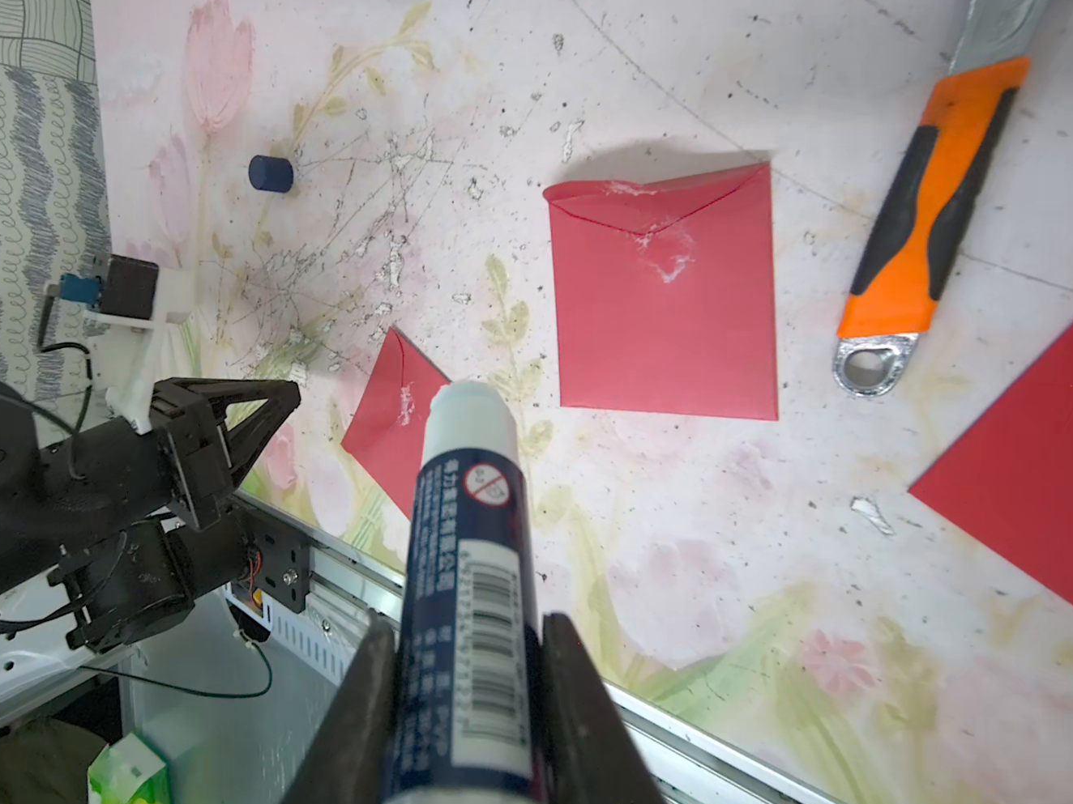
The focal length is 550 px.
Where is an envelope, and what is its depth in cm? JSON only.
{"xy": [664, 274], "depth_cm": 27.2}
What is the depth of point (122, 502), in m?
0.295
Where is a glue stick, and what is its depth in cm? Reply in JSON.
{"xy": [464, 783], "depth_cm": 6.4}
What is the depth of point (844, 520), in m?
0.241
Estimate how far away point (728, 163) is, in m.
0.250
